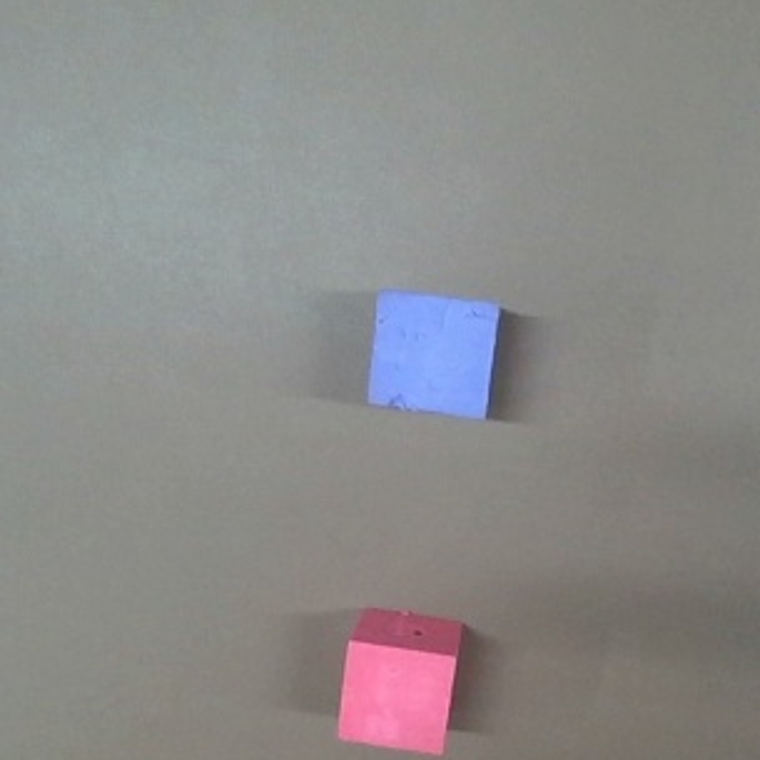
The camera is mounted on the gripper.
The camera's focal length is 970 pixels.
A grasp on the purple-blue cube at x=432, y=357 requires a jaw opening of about 6.4 cm.
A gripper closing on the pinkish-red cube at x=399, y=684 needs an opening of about 6.3 cm.
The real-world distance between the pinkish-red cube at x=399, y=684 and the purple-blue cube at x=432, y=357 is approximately 17.8 cm.
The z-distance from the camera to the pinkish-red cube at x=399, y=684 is 52.9 cm.
